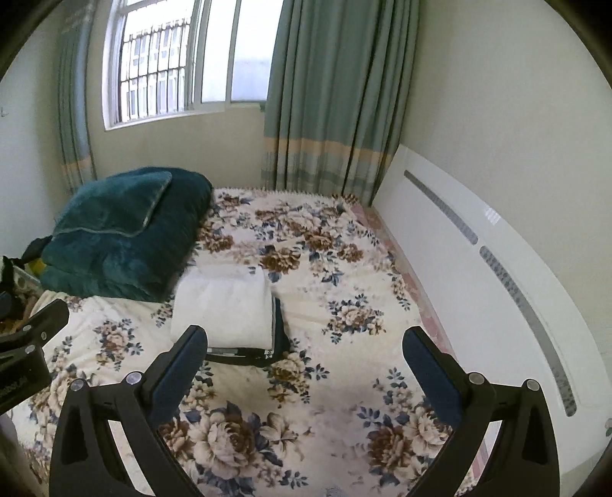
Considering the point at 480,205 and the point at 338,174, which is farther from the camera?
the point at 338,174

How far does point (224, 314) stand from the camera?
51.0 cm

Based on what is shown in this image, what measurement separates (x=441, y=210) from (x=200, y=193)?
1.107 m

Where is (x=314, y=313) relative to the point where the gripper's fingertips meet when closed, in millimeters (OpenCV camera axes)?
(31, 136, 618)

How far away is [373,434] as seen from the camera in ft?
1.521

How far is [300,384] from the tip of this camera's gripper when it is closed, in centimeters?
52.9

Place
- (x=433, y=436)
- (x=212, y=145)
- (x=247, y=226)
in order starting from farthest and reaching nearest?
1. (x=212, y=145)
2. (x=247, y=226)
3. (x=433, y=436)

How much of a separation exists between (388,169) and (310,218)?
662mm

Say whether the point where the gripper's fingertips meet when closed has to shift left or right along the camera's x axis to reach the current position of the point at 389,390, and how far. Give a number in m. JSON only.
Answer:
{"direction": "right", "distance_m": 0.246}

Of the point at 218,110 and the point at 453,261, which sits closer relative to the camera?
the point at 453,261

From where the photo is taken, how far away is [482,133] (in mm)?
622

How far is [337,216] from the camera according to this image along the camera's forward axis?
1.206m

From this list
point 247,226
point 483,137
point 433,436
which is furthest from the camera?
point 247,226

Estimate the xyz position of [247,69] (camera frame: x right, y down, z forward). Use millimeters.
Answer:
(-367, -1230, 1101)

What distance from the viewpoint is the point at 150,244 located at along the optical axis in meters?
0.699

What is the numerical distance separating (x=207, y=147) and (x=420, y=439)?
1784 millimetres

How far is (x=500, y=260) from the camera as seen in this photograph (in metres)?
0.567

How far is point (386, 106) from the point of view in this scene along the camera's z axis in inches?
43.90

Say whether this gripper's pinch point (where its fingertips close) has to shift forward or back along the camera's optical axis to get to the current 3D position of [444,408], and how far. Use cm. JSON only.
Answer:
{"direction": "back", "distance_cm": 5.8}

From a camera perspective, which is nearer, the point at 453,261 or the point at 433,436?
the point at 433,436

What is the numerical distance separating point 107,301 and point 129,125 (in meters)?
1.293

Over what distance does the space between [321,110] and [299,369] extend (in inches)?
50.90

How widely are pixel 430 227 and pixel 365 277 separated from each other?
0.390 metres

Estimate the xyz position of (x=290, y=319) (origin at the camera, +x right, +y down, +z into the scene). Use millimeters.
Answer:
(-44, 186, 721)

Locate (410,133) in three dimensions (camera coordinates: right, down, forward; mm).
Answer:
(638, -765, 1150)

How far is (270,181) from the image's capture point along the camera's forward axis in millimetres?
1431

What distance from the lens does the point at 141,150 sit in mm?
1225
